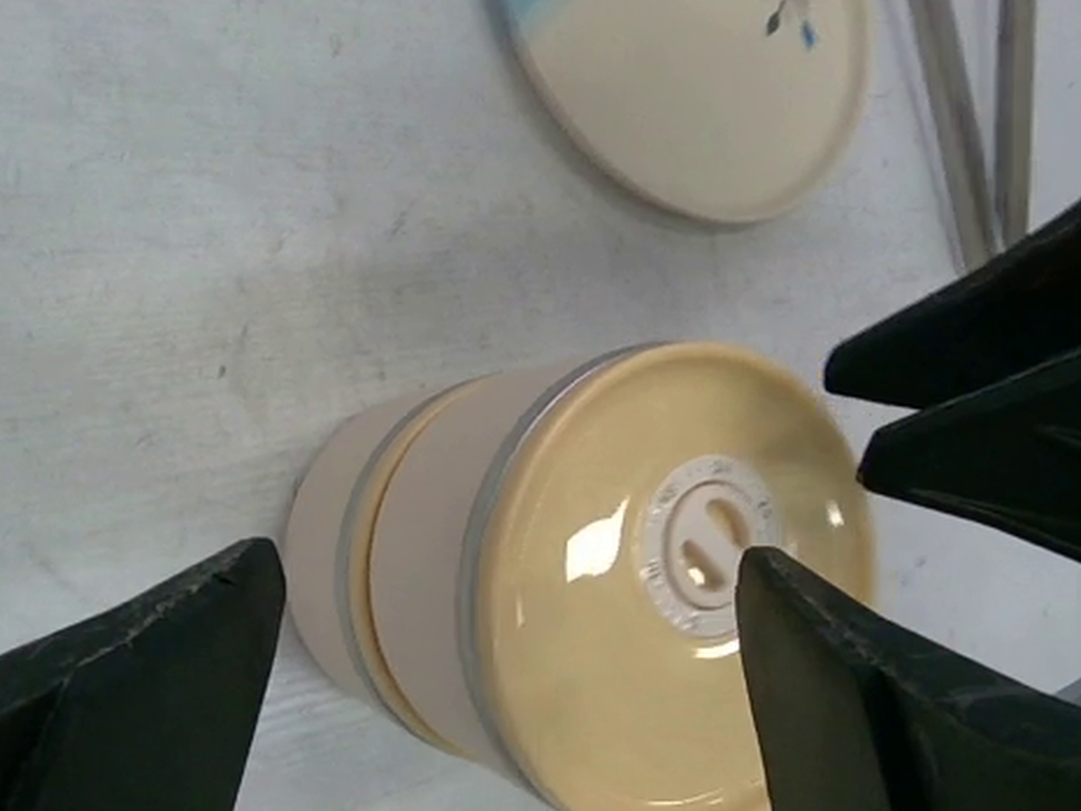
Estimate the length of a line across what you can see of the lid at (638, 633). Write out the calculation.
True size ≈ 11.0 cm
Opposite edges: (555, 803), (770, 365)
Apparent size = sqrt((770 - 555)^2 + (803 - 365)^2) = 488 px
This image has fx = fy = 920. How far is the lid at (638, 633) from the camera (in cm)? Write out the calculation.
Depth = focal length * true size / apparent size = 920 * 11.0 / 488 = 20.7 cm
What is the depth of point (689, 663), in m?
0.208
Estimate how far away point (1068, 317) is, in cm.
22.0
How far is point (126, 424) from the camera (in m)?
0.272
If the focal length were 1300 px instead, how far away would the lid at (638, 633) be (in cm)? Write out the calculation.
Depth = focal length * true size / apparent size = 1300 * 11.0 / 488 = 29.3 cm
